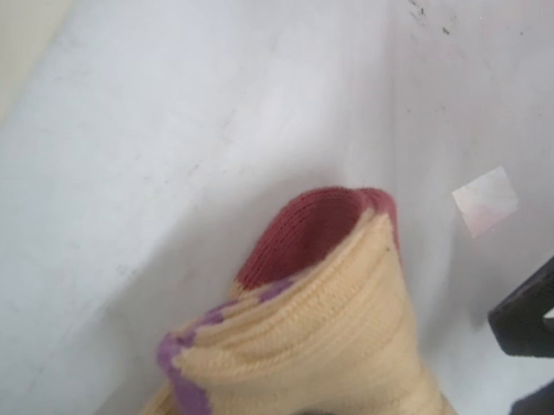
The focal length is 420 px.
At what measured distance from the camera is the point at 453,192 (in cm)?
15.2

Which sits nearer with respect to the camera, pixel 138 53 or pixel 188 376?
pixel 188 376

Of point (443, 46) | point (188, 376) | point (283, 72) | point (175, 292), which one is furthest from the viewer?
point (443, 46)

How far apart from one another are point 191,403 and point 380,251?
49 millimetres

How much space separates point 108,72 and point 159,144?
2.3 centimetres

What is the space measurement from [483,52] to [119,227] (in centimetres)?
16.2

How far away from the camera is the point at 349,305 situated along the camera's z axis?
3.27 inches

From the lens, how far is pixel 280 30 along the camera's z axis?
0.467ft

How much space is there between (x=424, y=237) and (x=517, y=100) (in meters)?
0.085

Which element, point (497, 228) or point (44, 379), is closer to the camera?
point (44, 379)

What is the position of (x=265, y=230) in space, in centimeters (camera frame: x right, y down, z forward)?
(-0.3, 0.6, 12.0)

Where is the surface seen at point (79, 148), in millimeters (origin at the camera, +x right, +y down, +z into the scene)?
(-50, -14, 112)

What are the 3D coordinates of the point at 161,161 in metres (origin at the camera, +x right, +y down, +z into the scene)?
(-0.031, -0.012, 0.118)

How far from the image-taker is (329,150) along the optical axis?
5.42 inches

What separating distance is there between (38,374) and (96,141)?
0.175ft

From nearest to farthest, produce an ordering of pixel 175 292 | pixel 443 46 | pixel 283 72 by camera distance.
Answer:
pixel 175 292, pixel 283 72, pixel 443 46

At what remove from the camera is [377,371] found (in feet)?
0.279

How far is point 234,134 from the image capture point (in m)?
0.127

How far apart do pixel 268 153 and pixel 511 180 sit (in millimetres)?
105

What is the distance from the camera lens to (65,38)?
0.386ft

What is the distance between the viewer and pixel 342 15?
15.4 cm

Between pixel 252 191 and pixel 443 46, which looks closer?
pixel 252 191

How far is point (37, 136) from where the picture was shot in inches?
4.32
